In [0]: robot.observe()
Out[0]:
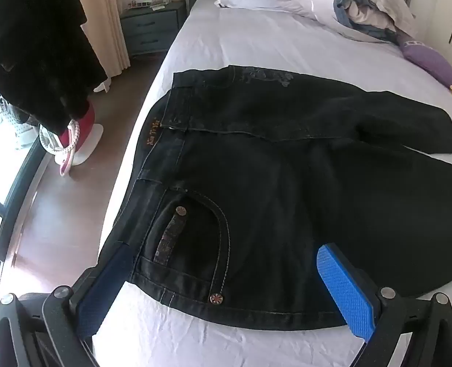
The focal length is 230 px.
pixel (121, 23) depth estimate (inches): 47
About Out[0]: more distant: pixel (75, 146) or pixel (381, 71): pixel (75, 146)
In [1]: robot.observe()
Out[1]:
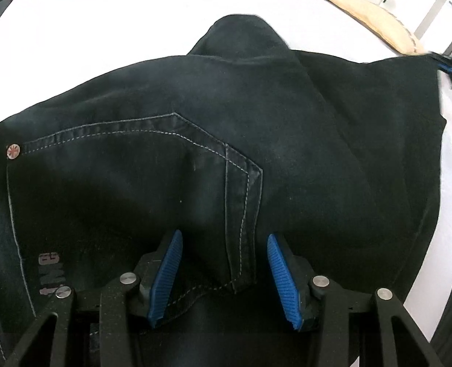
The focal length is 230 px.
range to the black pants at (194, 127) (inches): 6
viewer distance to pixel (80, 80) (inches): 11
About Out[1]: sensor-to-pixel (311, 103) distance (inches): 6
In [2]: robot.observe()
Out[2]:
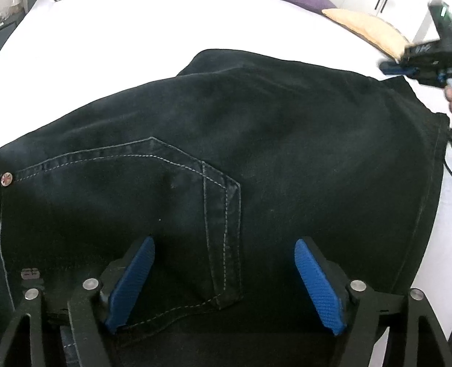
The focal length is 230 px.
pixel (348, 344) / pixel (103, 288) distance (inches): 3
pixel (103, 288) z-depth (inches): 3
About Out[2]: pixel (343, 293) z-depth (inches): 3
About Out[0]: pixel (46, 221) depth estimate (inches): 33
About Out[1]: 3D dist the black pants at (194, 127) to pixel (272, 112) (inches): 2
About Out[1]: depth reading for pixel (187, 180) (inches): 5
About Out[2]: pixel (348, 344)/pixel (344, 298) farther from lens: pixel (344, 298)
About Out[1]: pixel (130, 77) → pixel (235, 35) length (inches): 4
